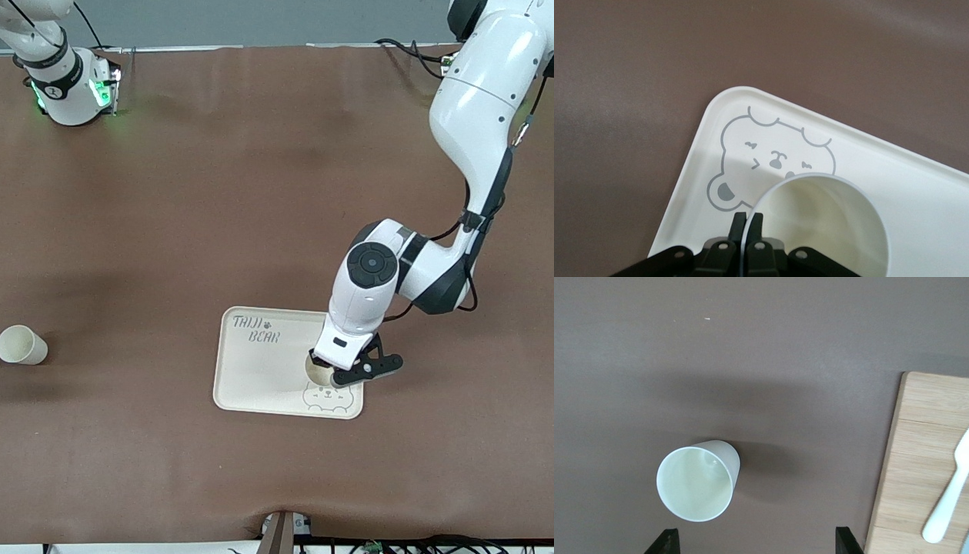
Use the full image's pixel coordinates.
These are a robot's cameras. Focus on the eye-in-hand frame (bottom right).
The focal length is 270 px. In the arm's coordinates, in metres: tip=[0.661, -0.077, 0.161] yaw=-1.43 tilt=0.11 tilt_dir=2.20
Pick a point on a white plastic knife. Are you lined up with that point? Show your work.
White plastic knife: at (956, 483)
Where the gripper would land: (778, 461)
Error right in the picture ≈ 0.202 m
Error up in the picture ≈ -0.017 m
Picture right, in the arm's axes = (cos(yaw), sin(yaw)) = (cos(-1.43), sin(-1.43)) = (0.140, -0.990)
Picture up, in the arm's axes = (-sin(yaw), cos(yaw)) = (0.990, 0.140)
Move = error right × picture right + error up × picture up = 0.202 × (0.140, -0.990) + (-0.017) × (0.990, 0.140) = (0.011, -0.202) m
New position = tip + move = (0.661, -0.077) + (0.011, -0.202) = (0.672, -0.279) m
Length of the move = √(0.011² + (-0.202)²) = 0.202 m
Lined up (within 0.02 m)? 0.202 ≥ 0.02, so no
